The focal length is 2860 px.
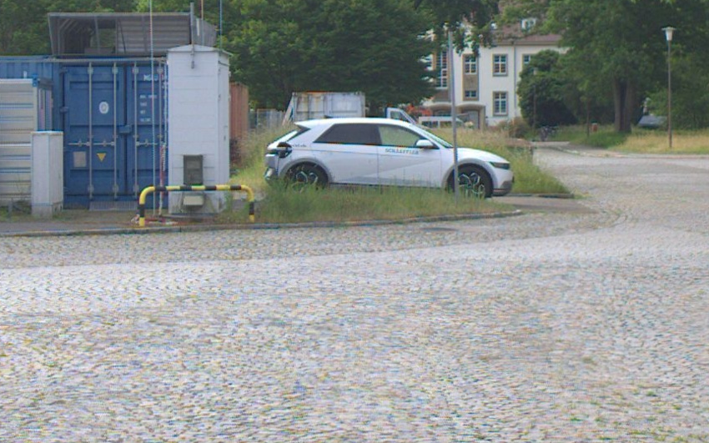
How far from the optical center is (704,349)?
21291 mm

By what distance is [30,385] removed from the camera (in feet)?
55.8

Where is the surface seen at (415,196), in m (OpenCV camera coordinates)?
(1.02, -0.41, 47.92)

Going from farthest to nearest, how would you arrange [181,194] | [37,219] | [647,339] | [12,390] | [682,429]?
[181,194], [37,219], [647,339], [12,390], [682,429]

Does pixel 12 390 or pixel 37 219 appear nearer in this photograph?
pixel 12 390

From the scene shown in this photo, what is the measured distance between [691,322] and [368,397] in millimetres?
7920

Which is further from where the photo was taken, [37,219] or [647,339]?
[37,219]

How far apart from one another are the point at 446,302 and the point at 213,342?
5208 mm

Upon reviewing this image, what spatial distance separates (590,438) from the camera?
1449 centimetres

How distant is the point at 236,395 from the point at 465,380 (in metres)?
1.82

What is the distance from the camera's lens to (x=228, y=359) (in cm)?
1934

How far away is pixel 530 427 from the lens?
48.8 ft

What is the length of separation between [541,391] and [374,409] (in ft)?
5.70

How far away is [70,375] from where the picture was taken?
1774 centimetres

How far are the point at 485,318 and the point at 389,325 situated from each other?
1158mm

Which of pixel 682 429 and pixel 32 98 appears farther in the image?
pixel 32 98

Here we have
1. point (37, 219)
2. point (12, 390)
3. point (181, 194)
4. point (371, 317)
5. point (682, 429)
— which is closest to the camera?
point (682, 429)

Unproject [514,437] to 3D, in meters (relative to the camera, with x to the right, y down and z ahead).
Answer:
(0.79, 1.07, 14.35)

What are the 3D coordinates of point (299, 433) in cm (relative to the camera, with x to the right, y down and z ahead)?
(-28, 107, 1457)

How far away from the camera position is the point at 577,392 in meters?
17.3

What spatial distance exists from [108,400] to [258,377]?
5.80 feet

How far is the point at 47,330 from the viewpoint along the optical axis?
21.4 m

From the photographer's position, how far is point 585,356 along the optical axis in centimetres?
2042
